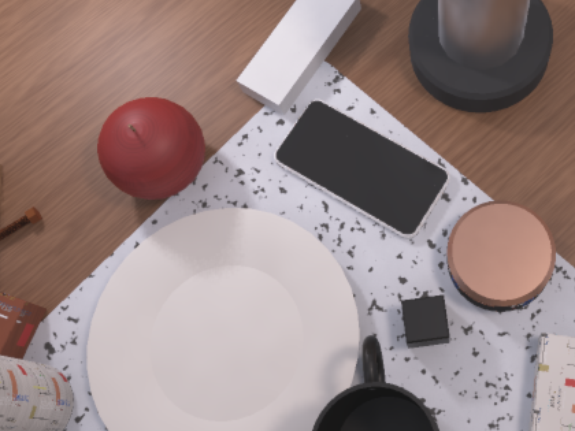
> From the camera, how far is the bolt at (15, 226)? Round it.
Approximately 0.71m.
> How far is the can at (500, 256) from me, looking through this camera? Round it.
That's 0.60m.
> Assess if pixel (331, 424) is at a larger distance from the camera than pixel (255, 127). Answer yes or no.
no
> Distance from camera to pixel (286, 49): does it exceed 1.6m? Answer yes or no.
no
